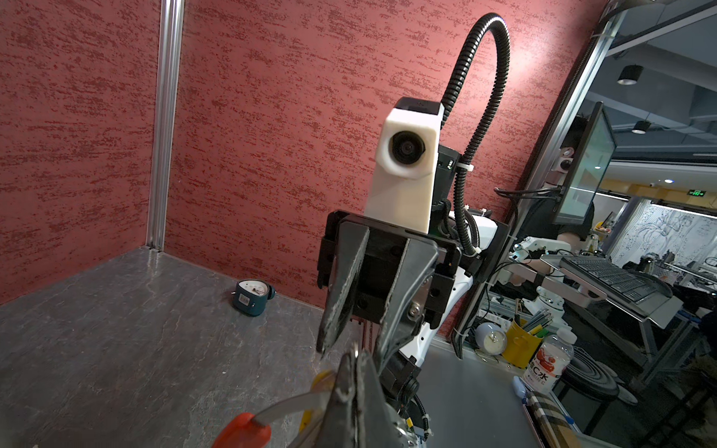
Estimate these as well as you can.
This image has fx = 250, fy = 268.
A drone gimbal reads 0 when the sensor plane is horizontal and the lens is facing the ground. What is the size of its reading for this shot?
73°

